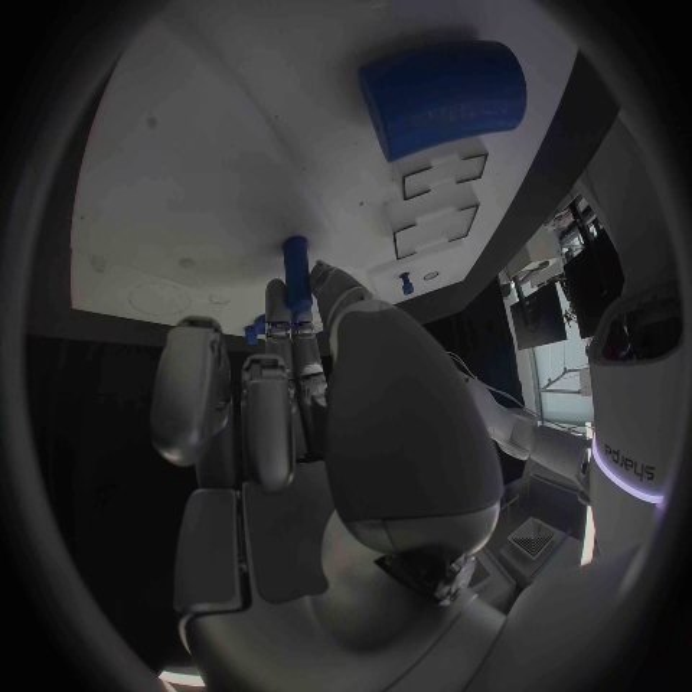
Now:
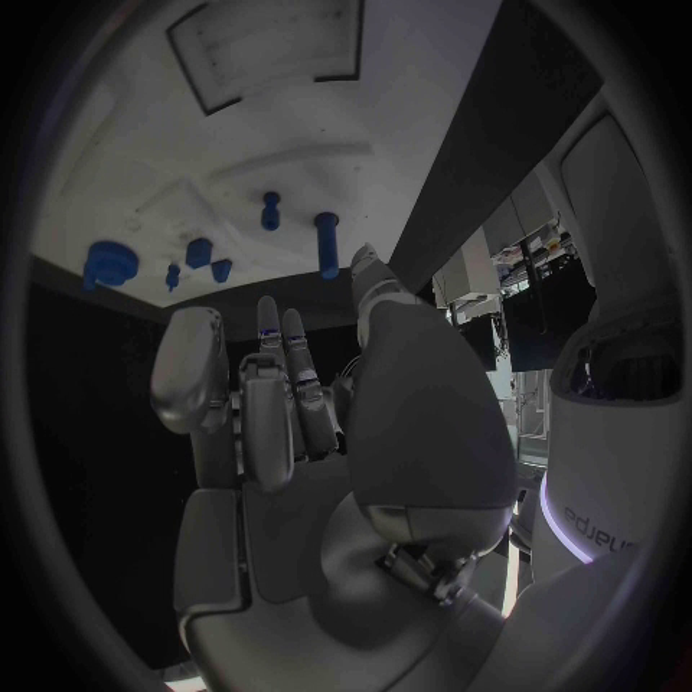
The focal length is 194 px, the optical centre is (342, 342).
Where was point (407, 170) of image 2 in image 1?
[479, 239]
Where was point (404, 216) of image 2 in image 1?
[476, 256]
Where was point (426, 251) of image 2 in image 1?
[490, 265]
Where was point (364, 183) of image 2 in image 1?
[455, 253]
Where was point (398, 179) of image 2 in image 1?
[474, 244]
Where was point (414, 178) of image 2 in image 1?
[483, 240]
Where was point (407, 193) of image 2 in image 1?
[478, 247]
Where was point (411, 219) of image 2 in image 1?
[480, 256]
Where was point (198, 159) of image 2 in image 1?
[366, 262]
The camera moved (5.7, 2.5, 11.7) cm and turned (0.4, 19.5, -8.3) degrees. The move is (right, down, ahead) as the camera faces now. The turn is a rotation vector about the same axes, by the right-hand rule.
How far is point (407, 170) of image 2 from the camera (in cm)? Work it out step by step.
In image 1: (479, 239)
Lens distortion: too large to triangulate
Estimated depth ~ 12.0 cm
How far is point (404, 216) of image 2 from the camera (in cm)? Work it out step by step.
In image 1: (476, 256)
Lens distortion: too large to triangulate
Estimated depth ~ 17.4 cm
